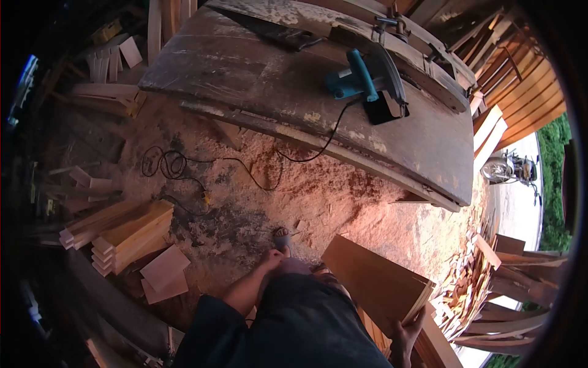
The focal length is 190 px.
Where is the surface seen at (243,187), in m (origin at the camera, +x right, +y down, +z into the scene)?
(-0.335, 0.005, 1.337)

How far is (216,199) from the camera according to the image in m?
1.328

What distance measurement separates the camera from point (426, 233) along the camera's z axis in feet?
4.655

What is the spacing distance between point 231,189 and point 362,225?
3.363 ft

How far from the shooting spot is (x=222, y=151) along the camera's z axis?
1334mm

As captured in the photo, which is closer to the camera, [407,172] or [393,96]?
[393,96]

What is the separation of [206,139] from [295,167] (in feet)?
2.409

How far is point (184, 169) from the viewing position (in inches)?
51.35

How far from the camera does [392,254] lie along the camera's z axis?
1.390 m

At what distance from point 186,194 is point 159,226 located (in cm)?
34.4

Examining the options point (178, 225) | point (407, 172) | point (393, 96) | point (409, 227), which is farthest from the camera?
point (409, 227)

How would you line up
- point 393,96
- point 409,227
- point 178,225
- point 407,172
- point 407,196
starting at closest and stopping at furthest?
point 393,96
point 407,172
point 407,196
point 178,225
point 409,227

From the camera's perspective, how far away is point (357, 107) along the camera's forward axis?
542mm

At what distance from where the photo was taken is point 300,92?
535mm

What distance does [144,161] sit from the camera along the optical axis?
130.7 cm

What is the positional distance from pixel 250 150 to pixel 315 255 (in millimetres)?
906

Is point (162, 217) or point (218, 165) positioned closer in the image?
point (162, 217)

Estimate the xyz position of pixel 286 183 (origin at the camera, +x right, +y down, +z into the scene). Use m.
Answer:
(-0.023, -0.024, 1.285)

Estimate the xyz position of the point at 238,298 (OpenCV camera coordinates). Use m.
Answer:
(-0.122, 0.268, 0.384)

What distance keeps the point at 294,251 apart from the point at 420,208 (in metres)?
1.224

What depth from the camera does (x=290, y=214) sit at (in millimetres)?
1327

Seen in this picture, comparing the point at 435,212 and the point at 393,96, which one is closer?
the point at 393,96

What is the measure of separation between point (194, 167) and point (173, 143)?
0.326 meters
